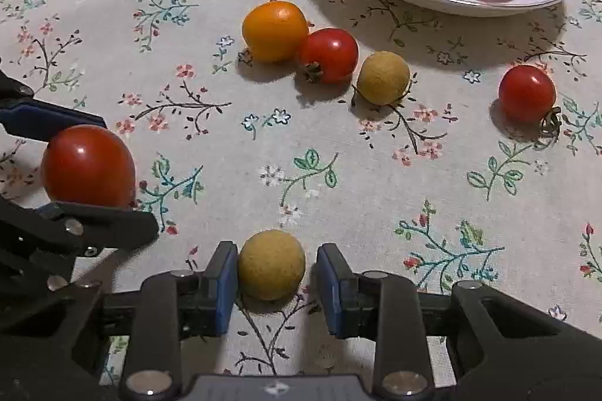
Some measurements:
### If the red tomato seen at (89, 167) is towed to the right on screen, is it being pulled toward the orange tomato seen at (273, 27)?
yes

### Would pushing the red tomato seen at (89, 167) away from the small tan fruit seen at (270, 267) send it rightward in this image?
no

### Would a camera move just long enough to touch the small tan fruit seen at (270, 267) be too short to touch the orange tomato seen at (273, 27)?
yes

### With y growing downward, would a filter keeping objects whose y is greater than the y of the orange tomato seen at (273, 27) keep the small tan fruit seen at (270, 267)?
yes

